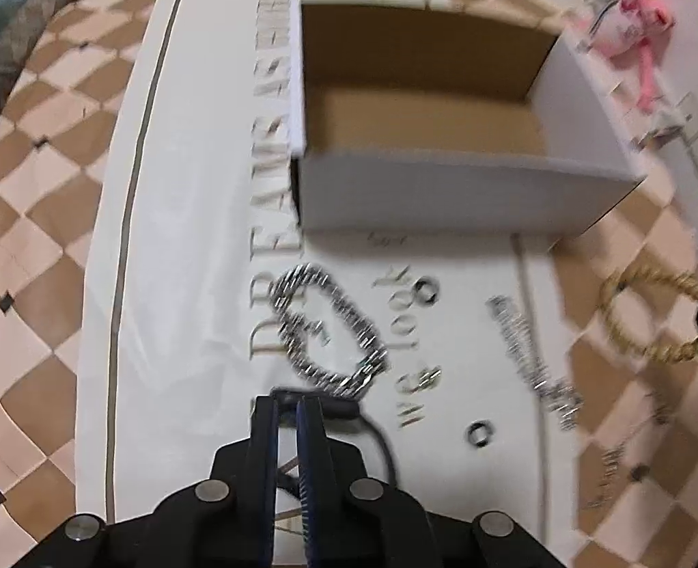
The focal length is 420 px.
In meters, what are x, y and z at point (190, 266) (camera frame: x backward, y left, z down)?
(-0.208, 0.082, -0.010)

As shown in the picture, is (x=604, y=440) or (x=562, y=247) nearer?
(x=604, y=440)

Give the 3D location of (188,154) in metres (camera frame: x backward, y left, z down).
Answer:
(-0.232, 0.095, -0.079)

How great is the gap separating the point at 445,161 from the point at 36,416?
23.9 centimetres

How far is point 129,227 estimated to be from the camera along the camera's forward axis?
21.2 cm

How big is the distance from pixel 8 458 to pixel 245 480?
190 millimetres

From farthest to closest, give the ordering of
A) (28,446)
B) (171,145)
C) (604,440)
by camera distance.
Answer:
1. (171,145)
2. (604,440)
3. (28,446)

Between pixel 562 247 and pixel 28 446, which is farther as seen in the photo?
pixel 562 247

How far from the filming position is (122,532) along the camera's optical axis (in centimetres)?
6.1

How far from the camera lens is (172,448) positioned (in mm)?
176

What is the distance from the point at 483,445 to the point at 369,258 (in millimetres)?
113

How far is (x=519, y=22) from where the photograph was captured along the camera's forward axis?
8.36 inches

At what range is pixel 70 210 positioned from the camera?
0.697ft

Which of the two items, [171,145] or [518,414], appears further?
[171,145]

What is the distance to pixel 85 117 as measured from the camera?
0.238 m

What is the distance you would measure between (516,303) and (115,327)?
216 mm

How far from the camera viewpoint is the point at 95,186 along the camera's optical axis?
0.721 feet

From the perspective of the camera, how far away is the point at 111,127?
0.236m

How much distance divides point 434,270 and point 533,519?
5.74 inches

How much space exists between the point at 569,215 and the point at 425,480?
0.530 feet

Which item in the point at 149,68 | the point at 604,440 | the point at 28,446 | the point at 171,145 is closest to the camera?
the point at 28,446

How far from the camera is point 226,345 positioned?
19.6 cm

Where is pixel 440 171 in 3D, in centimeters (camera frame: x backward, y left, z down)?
(-17.4, -4.0, -4.8)
